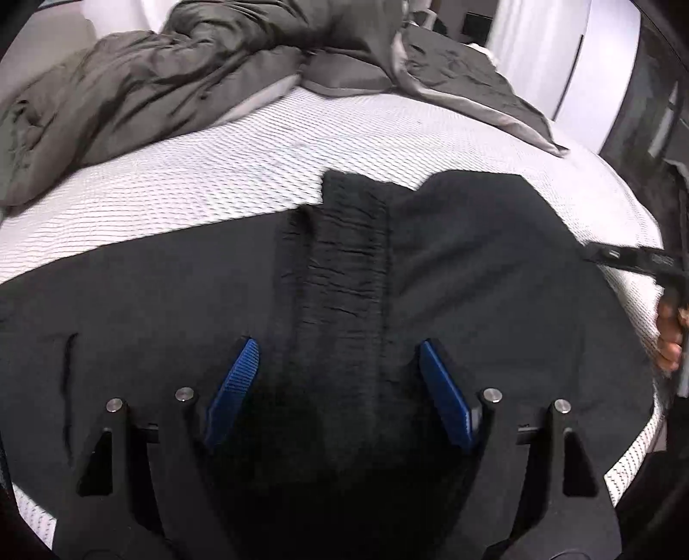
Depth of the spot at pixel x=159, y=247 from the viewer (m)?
It's 0.157 m away.

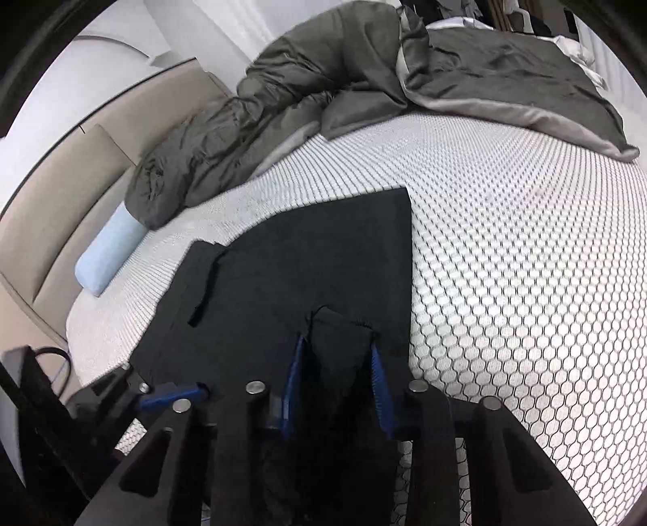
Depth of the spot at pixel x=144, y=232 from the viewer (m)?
It's 0.724 m away.

